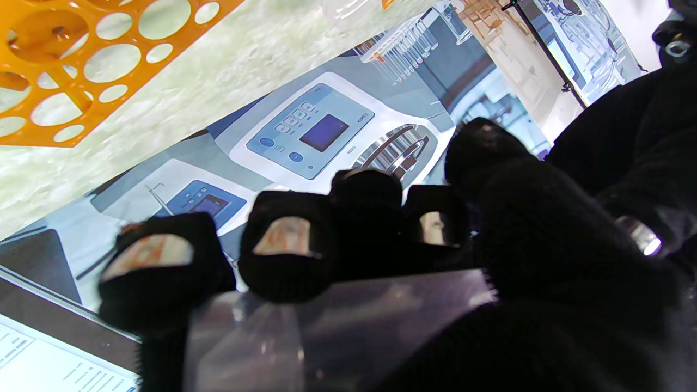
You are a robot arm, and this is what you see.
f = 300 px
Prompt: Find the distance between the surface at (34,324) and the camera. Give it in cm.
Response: About 40.5cm.

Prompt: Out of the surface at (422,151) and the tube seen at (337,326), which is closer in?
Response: The tube seen at (337,326).

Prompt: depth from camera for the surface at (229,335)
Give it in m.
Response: About 0.068m.

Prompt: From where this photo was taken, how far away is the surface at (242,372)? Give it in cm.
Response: About 6.6cm.

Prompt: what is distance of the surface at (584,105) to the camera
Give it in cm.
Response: About 139.8cm.

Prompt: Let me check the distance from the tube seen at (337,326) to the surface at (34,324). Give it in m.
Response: About 0.565m.

